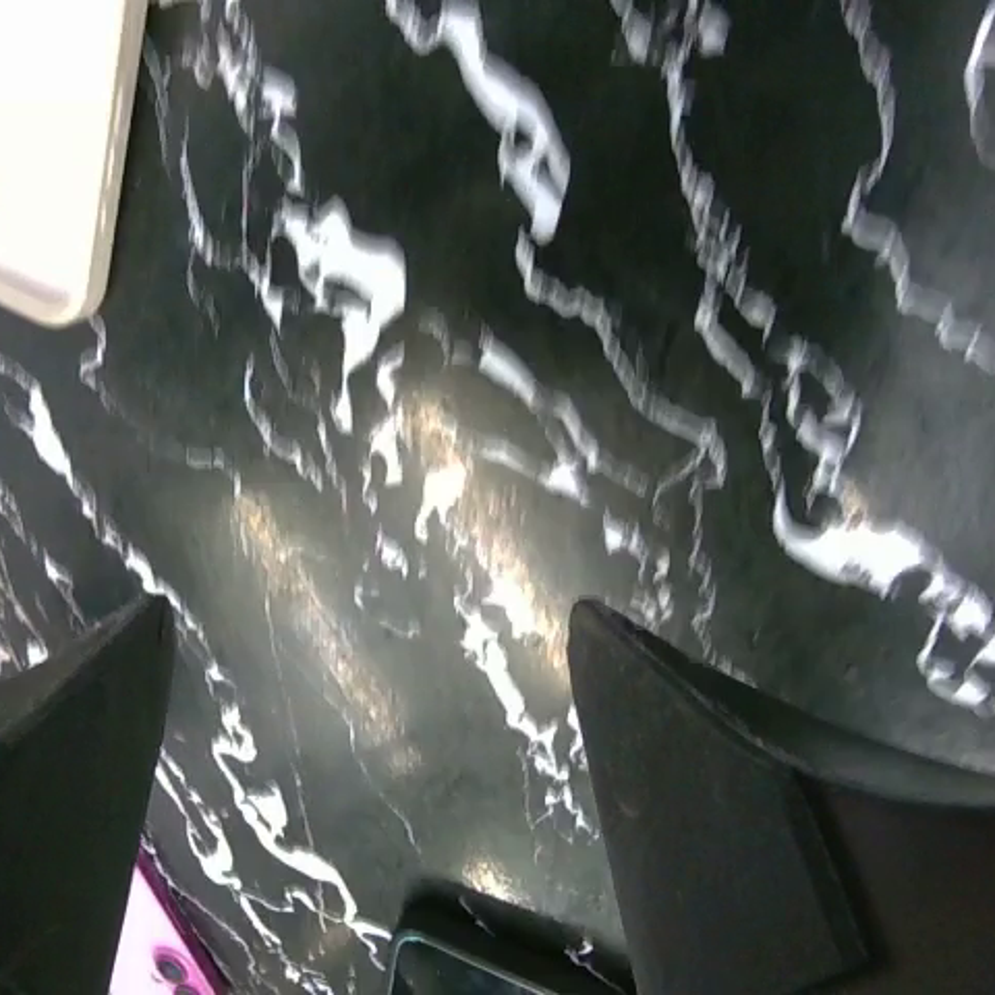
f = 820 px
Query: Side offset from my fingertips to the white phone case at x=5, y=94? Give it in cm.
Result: left 10.0
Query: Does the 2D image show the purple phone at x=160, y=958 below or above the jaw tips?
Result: Below.
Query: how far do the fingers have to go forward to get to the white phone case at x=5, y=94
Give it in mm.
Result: 147
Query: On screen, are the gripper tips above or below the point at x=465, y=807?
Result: Above.
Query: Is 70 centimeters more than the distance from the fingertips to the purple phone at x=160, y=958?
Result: Yes.
